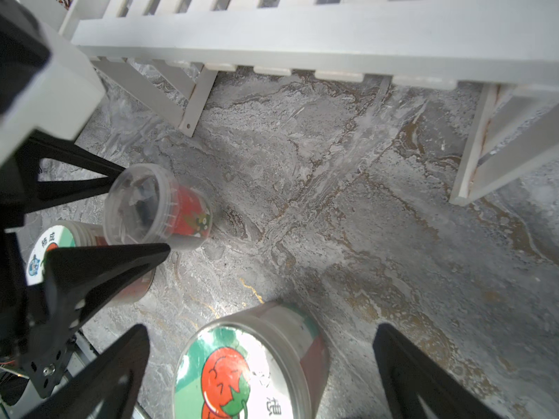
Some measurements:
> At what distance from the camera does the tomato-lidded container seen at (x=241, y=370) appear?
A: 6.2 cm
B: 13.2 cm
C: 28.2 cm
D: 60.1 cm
B
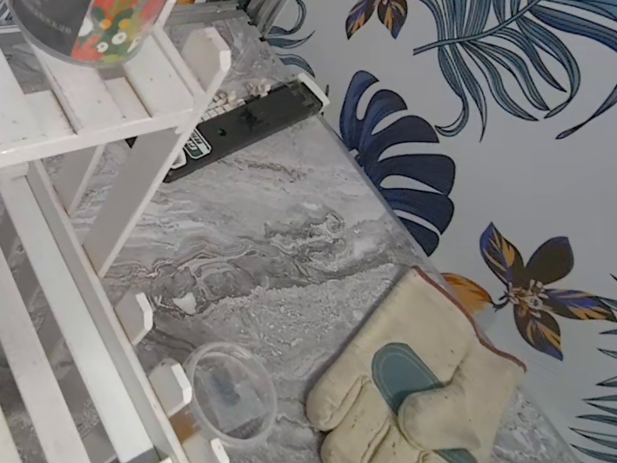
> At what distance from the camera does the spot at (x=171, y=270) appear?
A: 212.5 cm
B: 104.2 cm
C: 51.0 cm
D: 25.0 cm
C
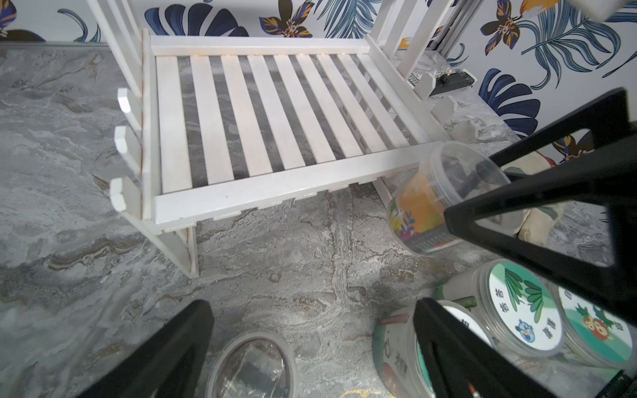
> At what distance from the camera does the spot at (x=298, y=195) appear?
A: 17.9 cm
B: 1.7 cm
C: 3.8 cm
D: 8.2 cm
A
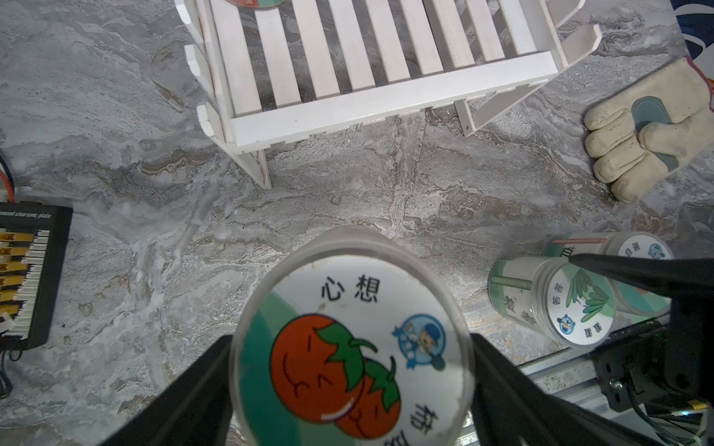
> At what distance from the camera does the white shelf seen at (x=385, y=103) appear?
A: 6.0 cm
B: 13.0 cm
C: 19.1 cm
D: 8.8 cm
C
